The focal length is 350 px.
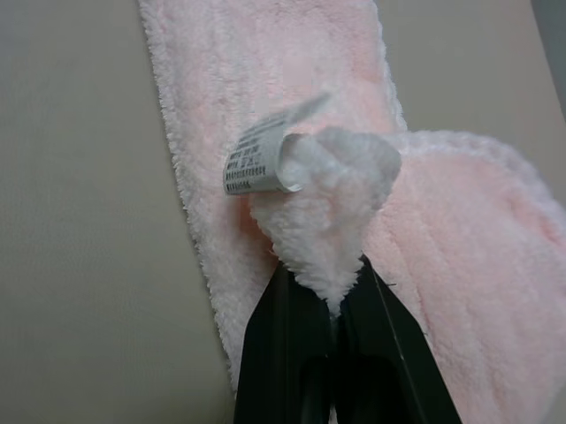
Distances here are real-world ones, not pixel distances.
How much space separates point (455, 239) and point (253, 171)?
0.066 m

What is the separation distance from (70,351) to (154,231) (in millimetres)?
39

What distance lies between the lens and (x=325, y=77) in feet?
0.411

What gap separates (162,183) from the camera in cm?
11.1

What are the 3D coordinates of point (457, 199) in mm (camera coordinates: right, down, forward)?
(56, -4, 109)

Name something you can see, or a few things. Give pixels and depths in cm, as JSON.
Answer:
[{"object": "care label", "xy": [261, 159], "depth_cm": 6.9}]

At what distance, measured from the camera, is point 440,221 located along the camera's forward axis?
10.3 centimetres

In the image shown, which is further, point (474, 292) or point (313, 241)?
point (474, 292)

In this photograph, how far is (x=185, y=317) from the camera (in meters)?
0.103

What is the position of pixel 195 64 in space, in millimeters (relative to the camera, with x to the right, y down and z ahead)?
(-25, -44, 103)

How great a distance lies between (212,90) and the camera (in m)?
0.103

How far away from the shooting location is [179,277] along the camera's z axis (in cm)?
10.5

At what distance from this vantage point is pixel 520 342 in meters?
0.099

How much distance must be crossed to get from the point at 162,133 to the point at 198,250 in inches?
1.68

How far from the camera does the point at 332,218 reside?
0.228ft

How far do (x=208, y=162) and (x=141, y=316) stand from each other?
4.8cm

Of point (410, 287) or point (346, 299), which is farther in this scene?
point (410, 287)

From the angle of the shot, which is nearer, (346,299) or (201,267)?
(346,299)
